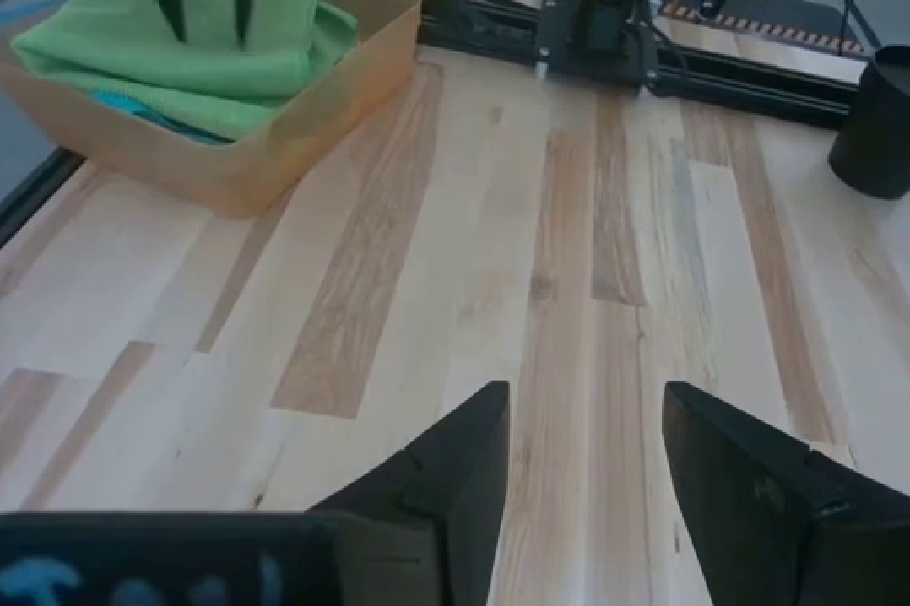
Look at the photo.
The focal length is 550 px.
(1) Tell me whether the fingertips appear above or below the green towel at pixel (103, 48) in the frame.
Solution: below
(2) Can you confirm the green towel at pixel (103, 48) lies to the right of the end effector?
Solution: no
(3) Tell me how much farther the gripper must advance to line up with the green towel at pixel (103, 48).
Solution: 28.8 cm
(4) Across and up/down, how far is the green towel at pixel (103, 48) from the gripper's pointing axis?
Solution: left 28.9 cm, up 8.9 cm
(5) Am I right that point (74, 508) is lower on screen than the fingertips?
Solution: yes
